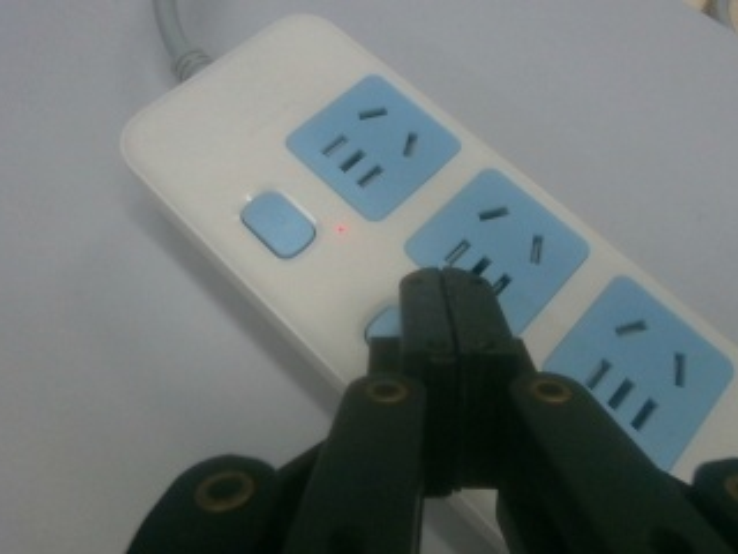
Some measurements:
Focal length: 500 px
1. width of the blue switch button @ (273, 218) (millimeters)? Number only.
11
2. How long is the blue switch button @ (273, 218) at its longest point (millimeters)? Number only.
18
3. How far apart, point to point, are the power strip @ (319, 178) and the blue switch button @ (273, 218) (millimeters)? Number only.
15
